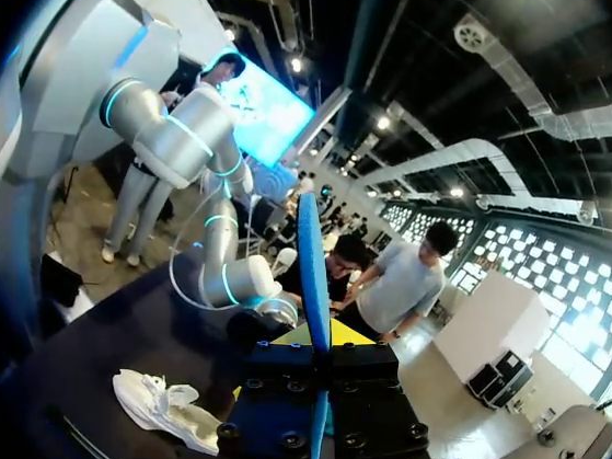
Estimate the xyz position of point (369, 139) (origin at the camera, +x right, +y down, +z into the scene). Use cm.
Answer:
(206.3, -300.2, 704.5)

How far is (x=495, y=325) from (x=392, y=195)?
17.464ft

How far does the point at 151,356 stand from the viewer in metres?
0.397

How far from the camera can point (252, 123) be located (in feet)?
5.690

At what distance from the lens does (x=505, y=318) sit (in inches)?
140.11

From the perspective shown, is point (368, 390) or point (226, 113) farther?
point (226, 113)

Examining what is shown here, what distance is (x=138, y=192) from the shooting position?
1244 millimetres

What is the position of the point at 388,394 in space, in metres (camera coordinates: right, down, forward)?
(0.026, 0.056, 0.059)

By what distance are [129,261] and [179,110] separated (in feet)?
5.548

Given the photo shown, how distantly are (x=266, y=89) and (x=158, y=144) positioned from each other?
65.63 inches

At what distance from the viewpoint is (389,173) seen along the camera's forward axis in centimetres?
719.2

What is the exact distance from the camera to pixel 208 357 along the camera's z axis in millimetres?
523

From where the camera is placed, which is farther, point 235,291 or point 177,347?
point 177,347

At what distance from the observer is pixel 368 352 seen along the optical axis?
77 mm

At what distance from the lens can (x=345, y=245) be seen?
138.5 cm

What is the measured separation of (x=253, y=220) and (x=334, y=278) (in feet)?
5.571

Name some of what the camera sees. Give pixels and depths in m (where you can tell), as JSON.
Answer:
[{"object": "insole", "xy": [312, 250]}, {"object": "shoe", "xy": [165, 403], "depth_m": 0.224}]

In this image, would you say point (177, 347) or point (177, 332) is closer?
point (177, 347)
